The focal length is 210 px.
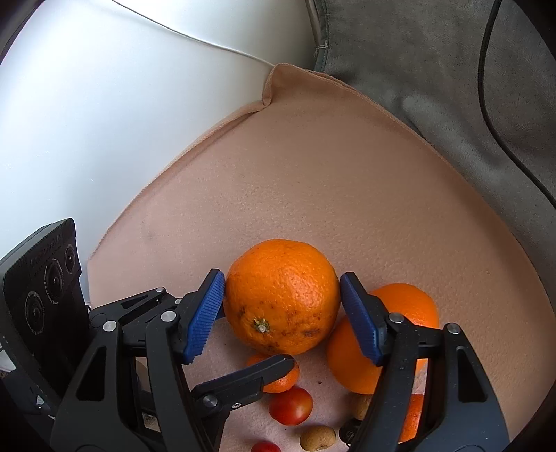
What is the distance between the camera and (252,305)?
10.3cm

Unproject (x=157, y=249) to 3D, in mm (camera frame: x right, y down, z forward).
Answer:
(-131, 33, 203)

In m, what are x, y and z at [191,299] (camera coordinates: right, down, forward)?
(-0.039, 0.036, 0.086)

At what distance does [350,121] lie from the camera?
0.652ft

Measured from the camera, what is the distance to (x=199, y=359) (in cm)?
14.7

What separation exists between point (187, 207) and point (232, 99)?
0.138 m

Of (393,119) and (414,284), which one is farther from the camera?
(393,119)

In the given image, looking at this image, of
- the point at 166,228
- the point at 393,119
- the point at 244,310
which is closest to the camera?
the point at 244,310

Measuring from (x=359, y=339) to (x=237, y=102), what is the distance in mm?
263

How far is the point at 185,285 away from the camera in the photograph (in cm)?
17.9

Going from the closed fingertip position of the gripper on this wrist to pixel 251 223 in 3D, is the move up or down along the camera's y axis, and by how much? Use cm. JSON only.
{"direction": "up", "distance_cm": 3.3}

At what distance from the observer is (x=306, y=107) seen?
22.1 centimetres

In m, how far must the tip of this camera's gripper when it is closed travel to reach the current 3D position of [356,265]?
0.062

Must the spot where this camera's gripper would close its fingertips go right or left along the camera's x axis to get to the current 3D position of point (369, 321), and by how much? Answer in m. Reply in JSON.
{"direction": "right", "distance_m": 0.034}

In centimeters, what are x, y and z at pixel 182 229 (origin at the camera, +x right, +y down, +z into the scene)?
(-9.9, 1.1, 20.4)

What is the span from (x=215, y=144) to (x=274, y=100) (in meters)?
0.093

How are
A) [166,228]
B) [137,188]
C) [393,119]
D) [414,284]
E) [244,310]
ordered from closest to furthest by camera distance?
[244,310] < [414,284] < [393,119] < [166,228] < [137,188]

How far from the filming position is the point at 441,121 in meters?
0.133

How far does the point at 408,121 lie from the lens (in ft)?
0.552

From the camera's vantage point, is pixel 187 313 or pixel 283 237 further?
pixel 283 237

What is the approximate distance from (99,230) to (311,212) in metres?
0.292

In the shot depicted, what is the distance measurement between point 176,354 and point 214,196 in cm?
17.0

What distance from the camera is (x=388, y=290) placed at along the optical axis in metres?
0.109

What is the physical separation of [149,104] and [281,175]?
160mm

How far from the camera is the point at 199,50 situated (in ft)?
0.505

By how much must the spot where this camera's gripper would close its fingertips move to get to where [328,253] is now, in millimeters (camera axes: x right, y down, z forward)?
(37, -10, 32)

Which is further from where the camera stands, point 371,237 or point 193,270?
point 193,270
